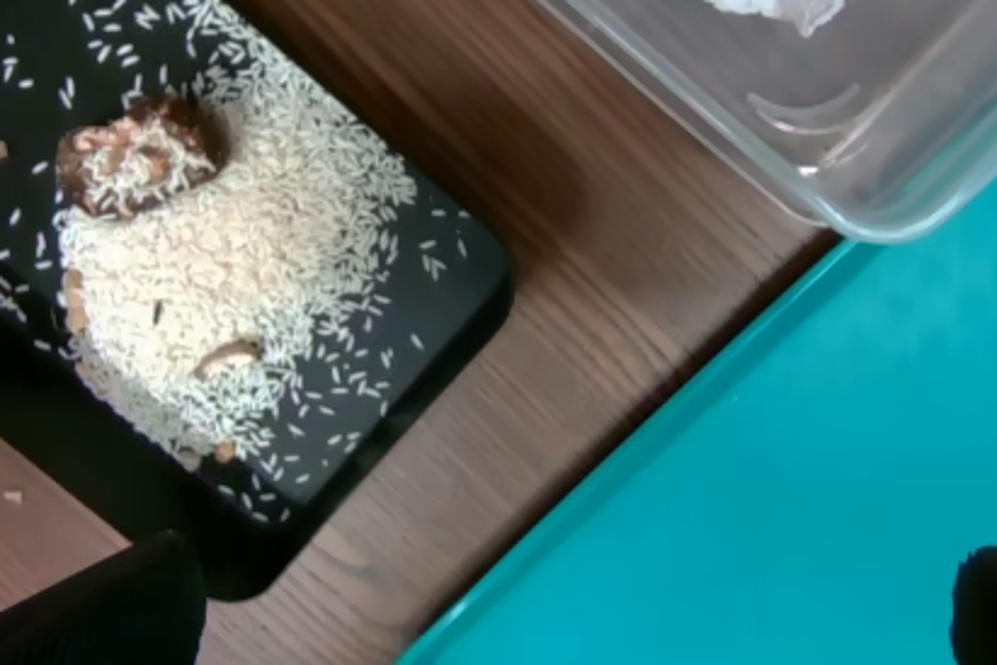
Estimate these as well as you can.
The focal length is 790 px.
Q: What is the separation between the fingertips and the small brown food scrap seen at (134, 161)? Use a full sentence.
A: The straight-line distance between the gripper tips and the small brown food scrap seen at (134, 161) is 0.262 metres.
